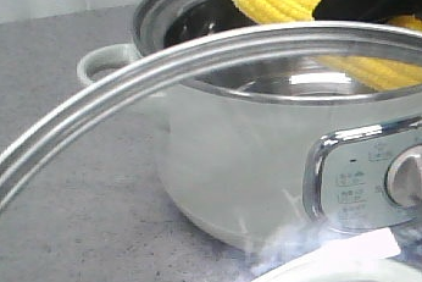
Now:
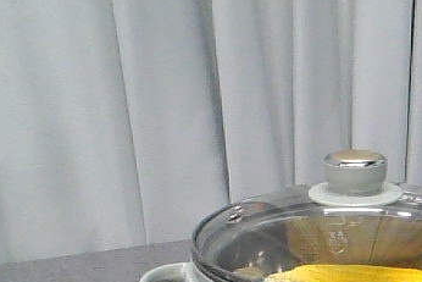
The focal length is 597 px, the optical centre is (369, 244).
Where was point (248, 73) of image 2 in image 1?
out of view
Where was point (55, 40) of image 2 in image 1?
out of view
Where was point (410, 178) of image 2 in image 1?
out of view
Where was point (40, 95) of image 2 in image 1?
out of view
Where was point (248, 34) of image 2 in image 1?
out of view
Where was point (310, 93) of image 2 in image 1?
out of view
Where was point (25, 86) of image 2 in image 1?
out of view
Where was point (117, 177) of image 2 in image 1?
out of view
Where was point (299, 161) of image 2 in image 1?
out of view
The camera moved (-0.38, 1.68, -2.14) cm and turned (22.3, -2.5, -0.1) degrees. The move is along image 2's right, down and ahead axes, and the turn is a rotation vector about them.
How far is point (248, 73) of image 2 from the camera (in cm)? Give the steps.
In image 1: out of view, so can't triangulate
Estimated depth: about 80.7 cm
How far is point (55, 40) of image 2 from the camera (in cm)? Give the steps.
In image 1: out of view, so can't triangulate
Estimated depth: about 70.9 cm
